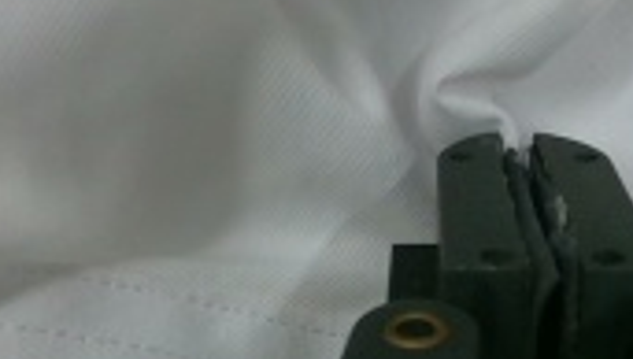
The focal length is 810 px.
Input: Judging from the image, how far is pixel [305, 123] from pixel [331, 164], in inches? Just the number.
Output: 0.3
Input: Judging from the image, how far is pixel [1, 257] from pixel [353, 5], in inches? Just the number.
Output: 2.4
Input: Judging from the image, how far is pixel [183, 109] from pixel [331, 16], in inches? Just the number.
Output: 1.0
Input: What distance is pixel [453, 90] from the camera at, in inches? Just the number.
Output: 4.7
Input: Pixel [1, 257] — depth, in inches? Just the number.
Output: 4.8
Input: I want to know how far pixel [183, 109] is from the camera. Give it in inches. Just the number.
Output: 4.7
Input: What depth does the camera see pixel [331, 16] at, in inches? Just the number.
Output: 4.9
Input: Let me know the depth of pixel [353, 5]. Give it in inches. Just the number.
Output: 4.9
